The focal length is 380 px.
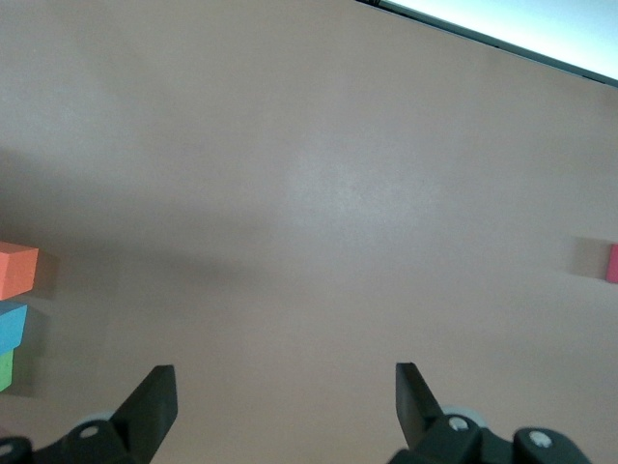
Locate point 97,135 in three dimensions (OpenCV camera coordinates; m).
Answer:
(-0.293, -0.133, 0.507)

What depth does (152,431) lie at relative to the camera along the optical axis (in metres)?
0.126

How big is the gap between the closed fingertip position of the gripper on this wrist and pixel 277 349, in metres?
0.407

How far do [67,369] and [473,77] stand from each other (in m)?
0.726

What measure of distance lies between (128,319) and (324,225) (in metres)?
0.311

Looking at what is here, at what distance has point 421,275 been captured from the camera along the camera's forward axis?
56.4 cm

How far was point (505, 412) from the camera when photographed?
0.594m

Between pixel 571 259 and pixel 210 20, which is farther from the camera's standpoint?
pixel 571 259

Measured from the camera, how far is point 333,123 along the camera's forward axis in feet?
1.754

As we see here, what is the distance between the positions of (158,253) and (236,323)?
14.8 centimetres

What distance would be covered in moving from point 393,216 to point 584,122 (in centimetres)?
33.1

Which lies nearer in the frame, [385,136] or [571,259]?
[385,136]

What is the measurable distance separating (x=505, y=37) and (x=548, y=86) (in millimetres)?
101

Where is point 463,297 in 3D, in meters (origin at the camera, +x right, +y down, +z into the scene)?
(0.233, 0.098, 0.572)

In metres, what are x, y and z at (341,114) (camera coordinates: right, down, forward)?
(0.043, -0.170, 0.534)

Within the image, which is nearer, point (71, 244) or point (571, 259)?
point (71, 244)

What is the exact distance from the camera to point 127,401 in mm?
119

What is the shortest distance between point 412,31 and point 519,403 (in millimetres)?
598

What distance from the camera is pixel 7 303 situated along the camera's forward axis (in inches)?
20.01

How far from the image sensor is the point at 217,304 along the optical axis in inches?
21.26

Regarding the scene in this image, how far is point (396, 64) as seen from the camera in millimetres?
536

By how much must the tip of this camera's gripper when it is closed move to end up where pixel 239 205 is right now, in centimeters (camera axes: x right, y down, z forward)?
(-9.1, -10.0, 36.8)

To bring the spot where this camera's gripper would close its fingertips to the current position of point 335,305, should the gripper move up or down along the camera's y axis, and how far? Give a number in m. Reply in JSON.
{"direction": "down", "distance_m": 0.048}

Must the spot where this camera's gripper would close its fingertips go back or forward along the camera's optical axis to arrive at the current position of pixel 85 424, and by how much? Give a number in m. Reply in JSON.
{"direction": "back", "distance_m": 0.059}

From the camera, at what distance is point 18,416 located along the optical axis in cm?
52.8
